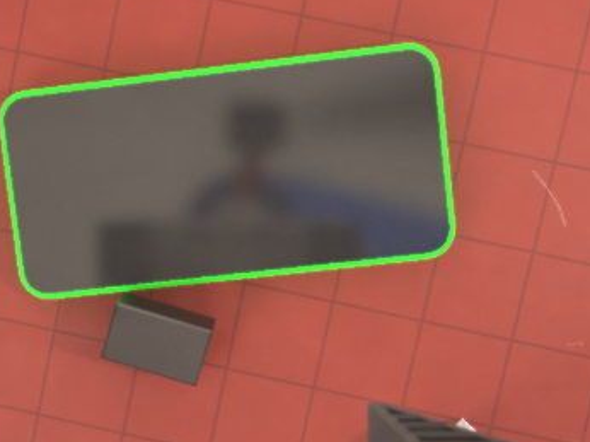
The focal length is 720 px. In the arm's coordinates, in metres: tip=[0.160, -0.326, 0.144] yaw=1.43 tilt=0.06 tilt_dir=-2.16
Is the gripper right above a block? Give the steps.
Block: pixel (157, 338)
Spot straight below the gripper: (201, 334)
Offset right in the image ≈ -0.014 m
Offset up in the image ≈ -0.002 m
Image right, in the arm's axes = (cos(yaw), sin(yaw)) = (cos(1.43), sin(1.43)) = (0.140, 0.990)
Image up, in the arm's axes = (-sin(yaw), cos(yaw)) = (-0.990, 0.140)
Move = offset right × image right + offset up × image up = -0.014 × (0.140, 0.990) + (-0.002) × (-0.990, 0.140) = (0.000, -0.014) m
New position = tip + move = (0.160, -0.326) + (0.000, -0.014) = (0.160, -0.340) m
Distance to move = √(0.000² + (-0.014)²) = 0.014 m
Lined up (within 0.02 m)? 0.014 < 0.02, so yes
